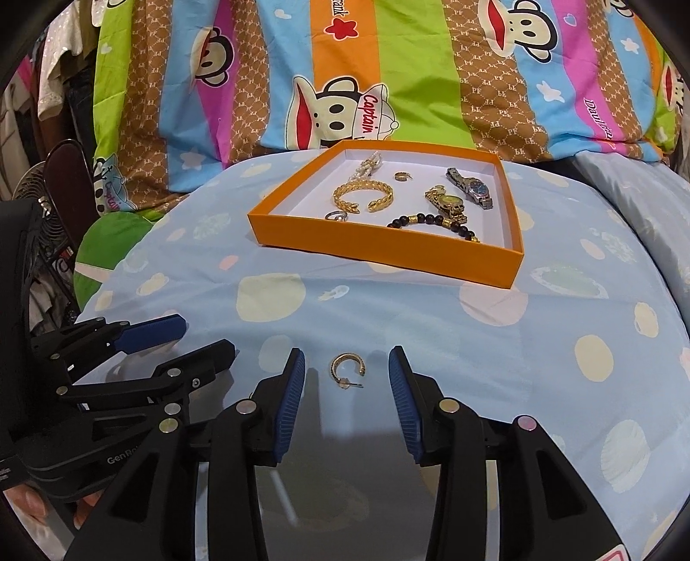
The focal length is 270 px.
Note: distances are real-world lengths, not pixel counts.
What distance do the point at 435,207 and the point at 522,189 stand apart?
0.432 feet

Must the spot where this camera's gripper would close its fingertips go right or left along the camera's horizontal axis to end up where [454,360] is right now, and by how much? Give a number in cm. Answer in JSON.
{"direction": "right", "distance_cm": 5.7}

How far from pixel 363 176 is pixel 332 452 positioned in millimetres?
273

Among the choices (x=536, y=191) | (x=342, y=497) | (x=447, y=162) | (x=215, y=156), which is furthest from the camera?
(x=215, y=156)

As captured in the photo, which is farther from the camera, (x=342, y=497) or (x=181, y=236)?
(x=181, y=236)

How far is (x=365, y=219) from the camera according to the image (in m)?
0.23

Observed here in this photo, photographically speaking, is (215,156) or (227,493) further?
(215,156)

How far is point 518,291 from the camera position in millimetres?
156

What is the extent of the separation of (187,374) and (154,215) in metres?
0.58

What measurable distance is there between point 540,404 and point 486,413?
3.3 centimetres

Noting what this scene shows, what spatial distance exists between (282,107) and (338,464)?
0.58 metres

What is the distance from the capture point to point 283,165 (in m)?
0.37

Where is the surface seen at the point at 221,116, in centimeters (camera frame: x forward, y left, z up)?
(50.1, 30.7, 42.7)

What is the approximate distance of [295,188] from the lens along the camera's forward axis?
0.848 ft

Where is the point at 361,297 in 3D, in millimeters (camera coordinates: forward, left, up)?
(171, -10, -5)

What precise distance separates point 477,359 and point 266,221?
18.0 centimetres

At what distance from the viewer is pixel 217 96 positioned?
1.585ft

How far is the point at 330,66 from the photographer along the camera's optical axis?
0.38m

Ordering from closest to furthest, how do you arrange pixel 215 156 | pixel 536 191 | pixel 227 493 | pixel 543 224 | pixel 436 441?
pixel 227 493
pixel 436 441
pixel 543 224
pixel 536 191
pixel 215 156

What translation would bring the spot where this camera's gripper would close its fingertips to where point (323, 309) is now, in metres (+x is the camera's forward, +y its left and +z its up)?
(0.041, 0.016, 0.025)

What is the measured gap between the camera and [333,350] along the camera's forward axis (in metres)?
0.15

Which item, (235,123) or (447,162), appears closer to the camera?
(447,162)

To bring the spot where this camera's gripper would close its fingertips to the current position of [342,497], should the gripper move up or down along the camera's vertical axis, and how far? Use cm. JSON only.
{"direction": "down", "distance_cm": 5.6}

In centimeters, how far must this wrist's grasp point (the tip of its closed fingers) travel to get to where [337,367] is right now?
1.4

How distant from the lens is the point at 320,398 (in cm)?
12.9

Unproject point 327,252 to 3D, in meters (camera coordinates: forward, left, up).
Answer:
(0.203, 0.015, 0.029)

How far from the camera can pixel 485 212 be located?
223 mm
